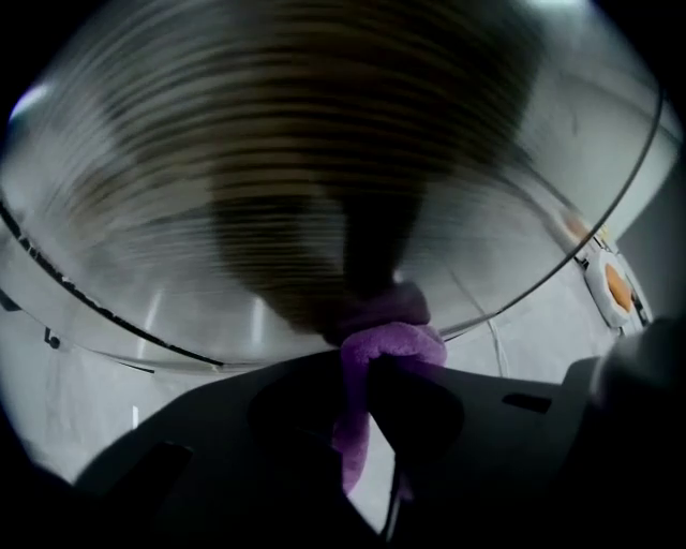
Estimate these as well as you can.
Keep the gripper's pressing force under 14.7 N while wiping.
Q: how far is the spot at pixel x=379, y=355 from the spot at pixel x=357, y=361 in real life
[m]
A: 0.014 m
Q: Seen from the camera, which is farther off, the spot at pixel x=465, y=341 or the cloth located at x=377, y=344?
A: The spot at pixel x=465, y=341
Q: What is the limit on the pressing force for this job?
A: The pressing force must stay under 14.7 N.
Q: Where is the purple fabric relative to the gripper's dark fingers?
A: Between the fingers
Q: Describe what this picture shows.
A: A wrist camera view shows a dark gripper holding a purple cloth against a shiny, curved surface that reflects it, with a white surface around.
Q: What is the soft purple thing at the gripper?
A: It looks like a piece of fuzzy purple cloth.
